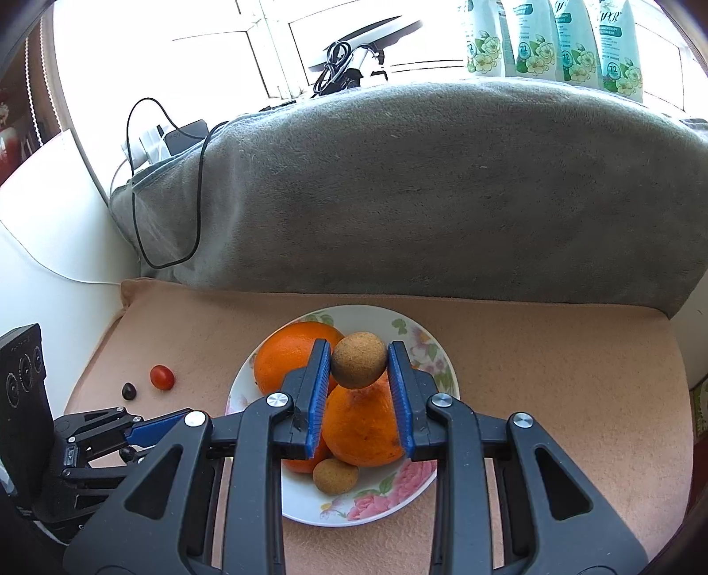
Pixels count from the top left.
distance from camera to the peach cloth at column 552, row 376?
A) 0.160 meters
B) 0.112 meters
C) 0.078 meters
A
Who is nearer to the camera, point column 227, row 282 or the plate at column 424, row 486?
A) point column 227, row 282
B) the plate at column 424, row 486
B
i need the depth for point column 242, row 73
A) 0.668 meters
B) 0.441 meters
A
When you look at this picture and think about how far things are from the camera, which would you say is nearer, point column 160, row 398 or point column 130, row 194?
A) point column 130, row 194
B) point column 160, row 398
B
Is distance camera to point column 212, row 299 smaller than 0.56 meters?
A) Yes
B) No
A
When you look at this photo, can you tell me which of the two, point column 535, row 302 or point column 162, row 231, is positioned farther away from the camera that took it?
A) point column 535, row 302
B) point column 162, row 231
B
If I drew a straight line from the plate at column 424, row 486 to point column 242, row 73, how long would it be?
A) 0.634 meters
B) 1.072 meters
B
